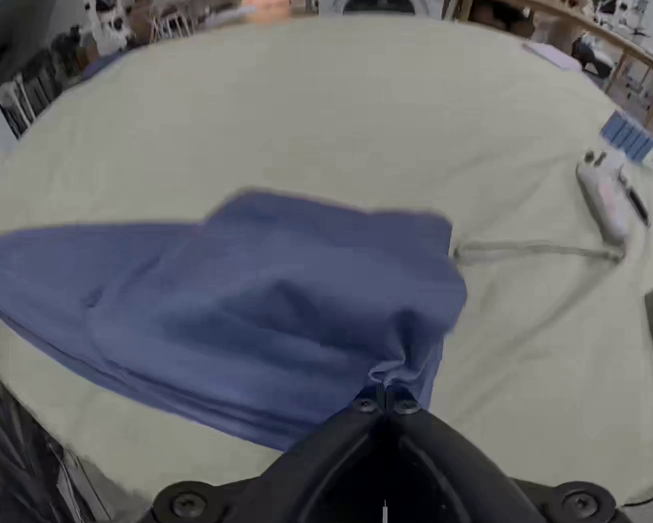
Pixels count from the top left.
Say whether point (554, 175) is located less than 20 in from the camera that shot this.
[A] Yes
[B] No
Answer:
[A] Yes
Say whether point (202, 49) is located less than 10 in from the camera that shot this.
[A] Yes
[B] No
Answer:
[B] No
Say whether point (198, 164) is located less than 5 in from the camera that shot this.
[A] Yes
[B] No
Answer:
[B] No
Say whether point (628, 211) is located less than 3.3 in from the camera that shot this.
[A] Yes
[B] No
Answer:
[B] No
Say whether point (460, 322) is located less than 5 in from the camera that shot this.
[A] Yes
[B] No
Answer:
[B] No
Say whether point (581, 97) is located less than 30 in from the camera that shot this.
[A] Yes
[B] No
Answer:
[A] Yes
